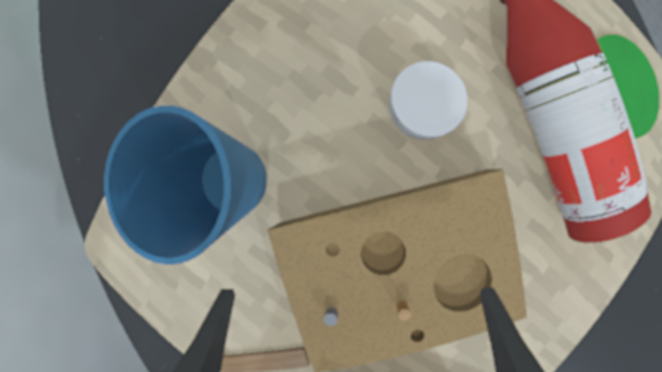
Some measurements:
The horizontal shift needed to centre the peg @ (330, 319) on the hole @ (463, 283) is 78mm.
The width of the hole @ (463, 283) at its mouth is 36mm.
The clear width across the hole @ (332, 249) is 8mm.
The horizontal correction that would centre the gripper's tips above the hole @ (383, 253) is 14mm.
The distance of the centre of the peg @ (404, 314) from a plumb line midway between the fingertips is 36mm.
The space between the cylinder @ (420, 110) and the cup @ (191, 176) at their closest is 83mm.
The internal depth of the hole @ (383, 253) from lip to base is 11mm.
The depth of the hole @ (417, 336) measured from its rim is 10mm.
